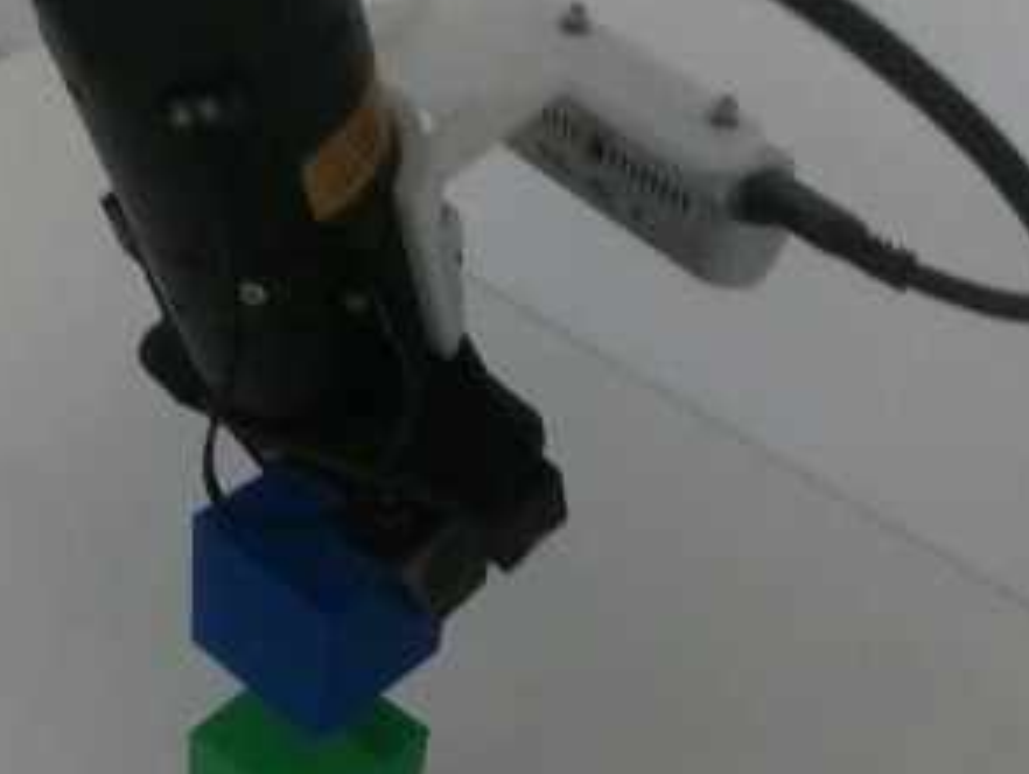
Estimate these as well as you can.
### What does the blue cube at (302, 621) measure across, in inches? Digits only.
2.5

